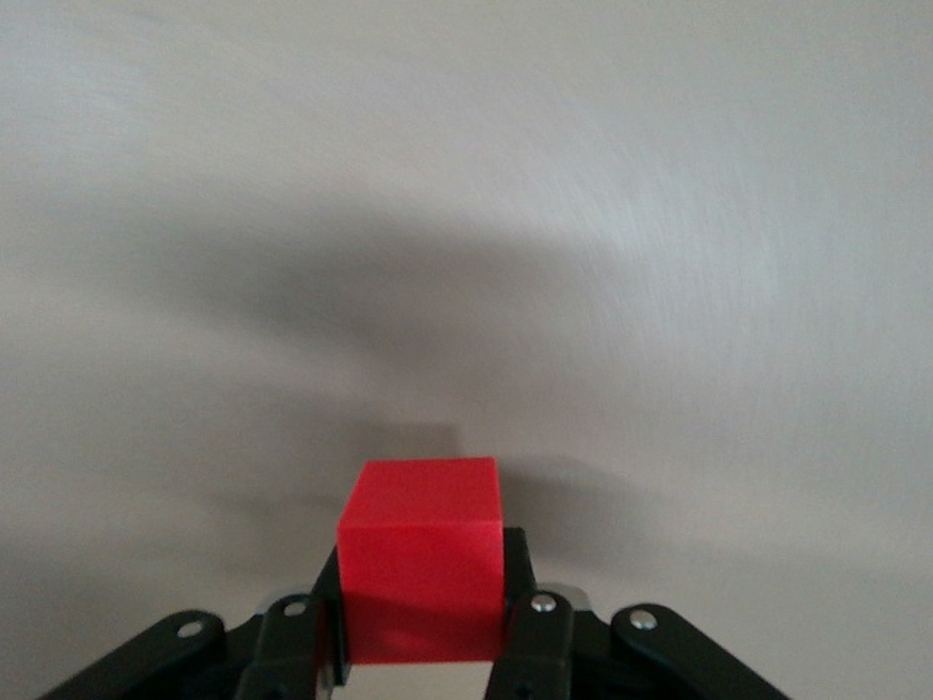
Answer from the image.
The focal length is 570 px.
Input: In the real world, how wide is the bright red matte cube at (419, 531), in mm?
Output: That'd be about 35 millimetres.
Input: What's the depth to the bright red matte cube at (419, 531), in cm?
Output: Estimated at 11.8 centimetres.
